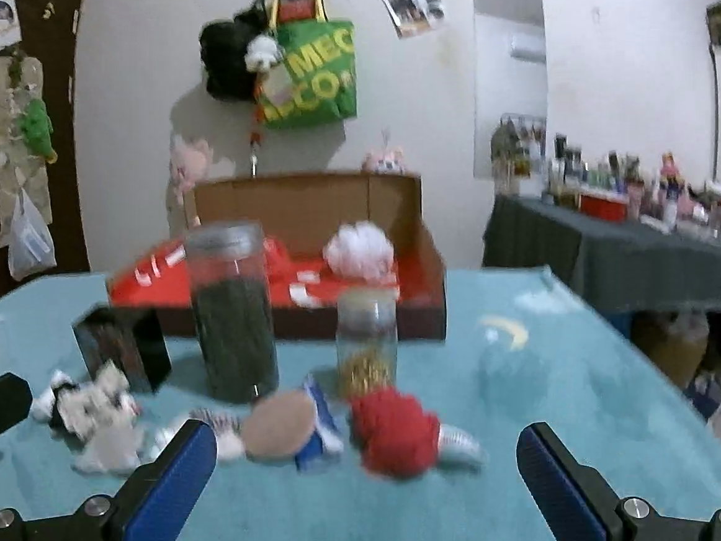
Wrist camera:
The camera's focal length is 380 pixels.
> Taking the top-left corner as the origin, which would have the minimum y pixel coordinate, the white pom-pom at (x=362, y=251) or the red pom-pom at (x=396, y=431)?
the white pom-pom
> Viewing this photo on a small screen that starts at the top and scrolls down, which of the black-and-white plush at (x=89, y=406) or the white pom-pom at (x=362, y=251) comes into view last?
the black-and-white plush
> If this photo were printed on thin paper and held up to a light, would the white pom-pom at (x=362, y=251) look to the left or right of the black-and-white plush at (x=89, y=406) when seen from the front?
right
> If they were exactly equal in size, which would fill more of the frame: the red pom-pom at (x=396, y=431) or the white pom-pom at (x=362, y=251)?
the red pom-pom
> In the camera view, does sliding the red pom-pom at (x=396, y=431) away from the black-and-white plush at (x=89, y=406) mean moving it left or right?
right
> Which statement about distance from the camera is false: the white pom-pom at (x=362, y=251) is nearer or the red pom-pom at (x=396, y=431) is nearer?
the white pom-pom is nearer
